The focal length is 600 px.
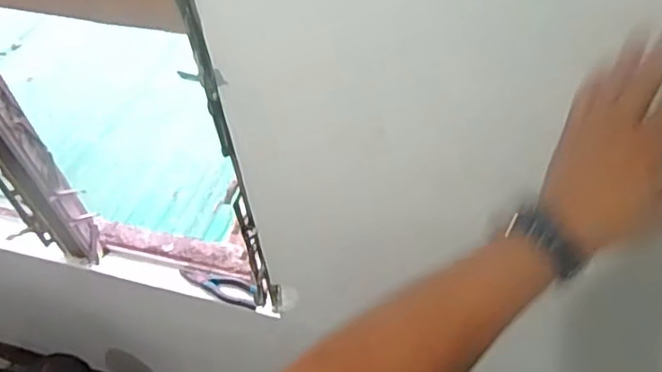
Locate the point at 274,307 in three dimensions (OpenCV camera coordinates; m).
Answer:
(-0.119, 0.258, 1.267)

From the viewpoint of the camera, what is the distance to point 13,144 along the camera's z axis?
1083mm

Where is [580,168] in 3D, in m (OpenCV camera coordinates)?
(0.188, -0.014, 0.448)

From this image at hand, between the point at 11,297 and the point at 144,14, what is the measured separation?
164.5cm

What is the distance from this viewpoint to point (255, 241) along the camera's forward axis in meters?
1.070

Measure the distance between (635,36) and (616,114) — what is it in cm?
7.7

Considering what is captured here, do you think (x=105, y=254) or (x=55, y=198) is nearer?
(x=55, y=198)

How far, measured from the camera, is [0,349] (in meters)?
2.216

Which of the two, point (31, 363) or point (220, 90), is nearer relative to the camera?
point (220, 90)

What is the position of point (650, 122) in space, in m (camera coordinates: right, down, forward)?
(0.233, -0.046, 0.431)

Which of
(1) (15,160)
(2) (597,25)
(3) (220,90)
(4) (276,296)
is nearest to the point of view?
(2) (597,25)

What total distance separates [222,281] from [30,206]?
1.444ft

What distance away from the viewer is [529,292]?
0.434m

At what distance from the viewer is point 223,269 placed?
1.367 metres

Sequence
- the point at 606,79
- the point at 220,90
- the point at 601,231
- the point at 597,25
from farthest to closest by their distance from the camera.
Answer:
the point at 220,90 → the point at 597,25 → the point at 606,79 → the point at 601,231

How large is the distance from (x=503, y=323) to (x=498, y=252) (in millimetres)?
53

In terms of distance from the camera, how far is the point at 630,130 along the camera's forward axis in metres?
0.434

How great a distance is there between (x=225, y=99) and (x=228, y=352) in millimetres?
1521

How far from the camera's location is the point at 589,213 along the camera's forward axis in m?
0.429

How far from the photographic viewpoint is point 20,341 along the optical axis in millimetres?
2153

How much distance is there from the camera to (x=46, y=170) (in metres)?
1.158

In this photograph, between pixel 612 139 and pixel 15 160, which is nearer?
pixel 612 139

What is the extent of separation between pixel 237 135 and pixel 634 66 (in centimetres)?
53.3
